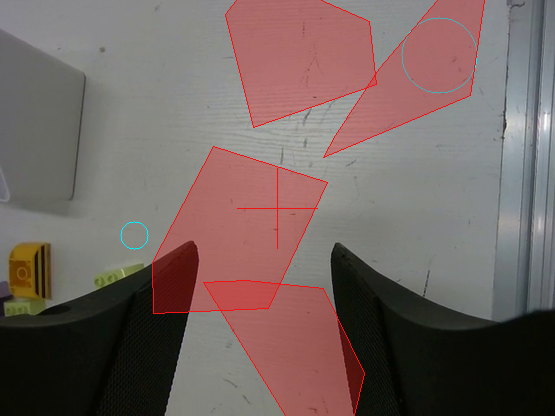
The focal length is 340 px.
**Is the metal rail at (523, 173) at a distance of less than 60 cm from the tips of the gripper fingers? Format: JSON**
{"result": true}

